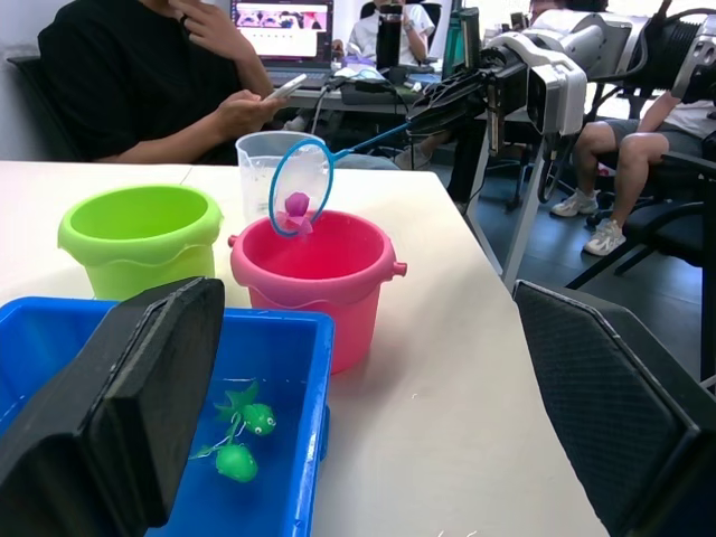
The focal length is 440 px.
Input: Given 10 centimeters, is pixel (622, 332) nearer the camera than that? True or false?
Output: True
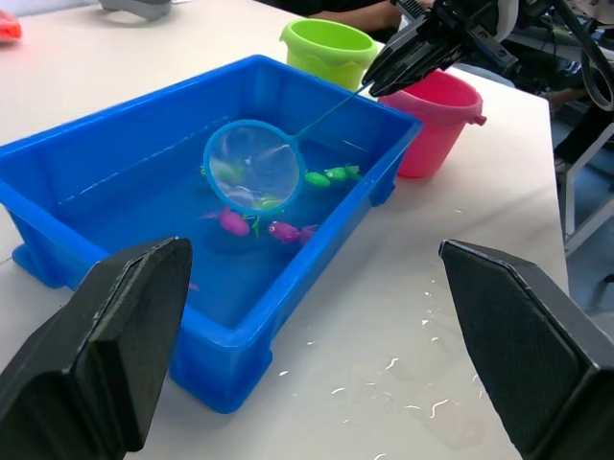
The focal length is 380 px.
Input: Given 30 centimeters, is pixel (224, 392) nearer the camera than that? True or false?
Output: True
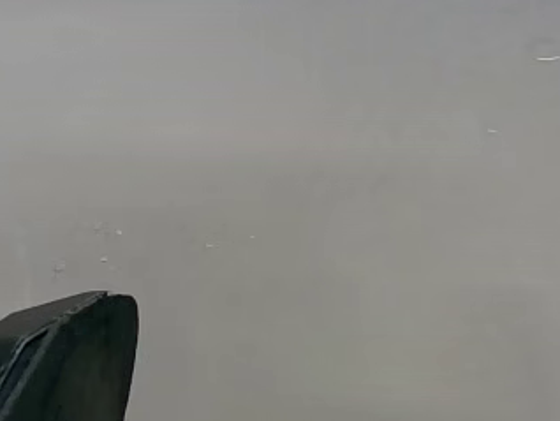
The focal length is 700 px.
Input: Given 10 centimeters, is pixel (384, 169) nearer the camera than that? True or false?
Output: False
